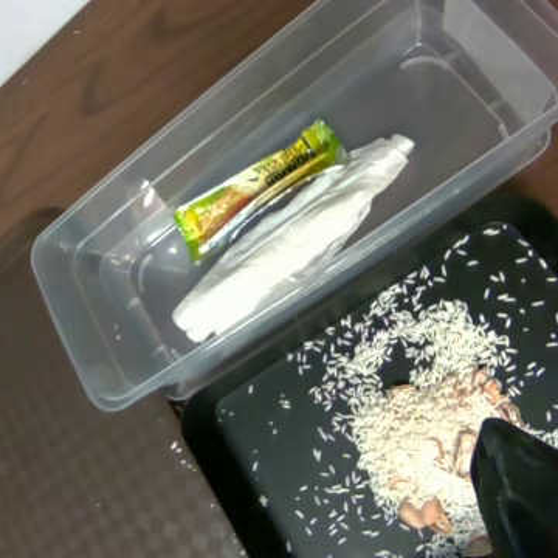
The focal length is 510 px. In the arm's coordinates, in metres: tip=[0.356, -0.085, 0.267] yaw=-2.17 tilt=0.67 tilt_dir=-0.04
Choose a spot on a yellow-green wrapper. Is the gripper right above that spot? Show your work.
Yellow-green wrapper: at (290, 165)
Spot straight below the gripper: (372, 374)
Gap right in the picture ≈ -0.050 m
Gap up in the picture ≈ 0.146 m
Picture right, in the arm's axes = (cos(yaw), sin(yaw)) = (cos(-2.17), sin(-2.17)) = (-0.564, -0.826)
Picture up, in the arm's axes = (-sin(yaw), cos(yaw)) = (0.826, -0.564)
Move = gap right × picture right + gap up × picture up = -0.050 × (-0.564, -0.826) + 0.146 × (0.826, -0.564) = (0.149, -0.041) m
Goal = tip + move = (0.356, -0.085) + (0.149, -0.041) = (0.505, -0.126) m
Distance to move = √(0.149² + (-0.041)²) = 0.155 m
Lined up (within 0.02 m)? 0.155 ≥ 0.02, so no
